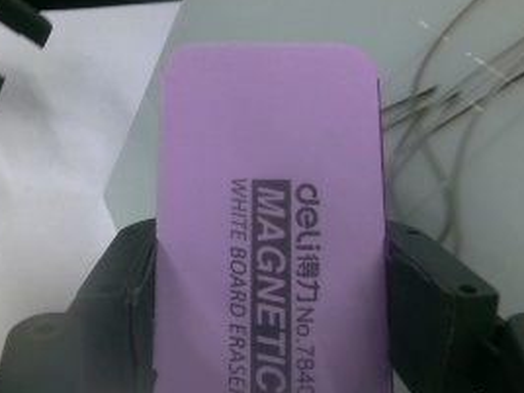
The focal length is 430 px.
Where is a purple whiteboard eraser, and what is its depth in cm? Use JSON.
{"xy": [272, 388], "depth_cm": 8.3}
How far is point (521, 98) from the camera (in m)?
0.122
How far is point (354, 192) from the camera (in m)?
0.087
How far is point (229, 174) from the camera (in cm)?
8.8
